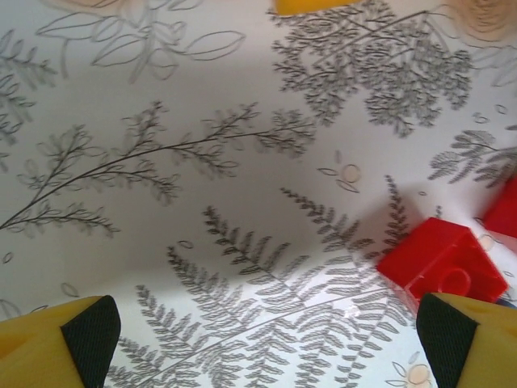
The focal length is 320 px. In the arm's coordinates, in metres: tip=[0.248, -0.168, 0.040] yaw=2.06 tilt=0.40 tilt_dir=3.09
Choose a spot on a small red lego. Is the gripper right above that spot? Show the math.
Small red lego: at (440, 258)
Spot straight below the gripper: (251, 276)
Error right in the picture ~ 0.066 m
Error up in the picture ~ 0.008 m
Picture right, in the arm's axes = (cos(yaw), sin(yaw)) = (cos(2.06), sin(2.06)) = (-0.470, 0.883)
Picture up, in the arm's axes = (-sin(yaw), cos(yaw)) = (-0.883, -0.470)
Move = error right * picture right + error up * picture up = 0.066 * (-0.470, 0.883) + 0.008 * (-0.883, -0.470) = (-0.038, 0.055) m
Goal = tip + move = (0.248, -0.168) + (-0.038, 0.055) = (0.210, -0.113) m
Distance to move = sqrt((-0.038)**2 + 0.055**2) = 0.067 m
Lined up (within 0.02 m)? 0.067 >= 0.02, so no
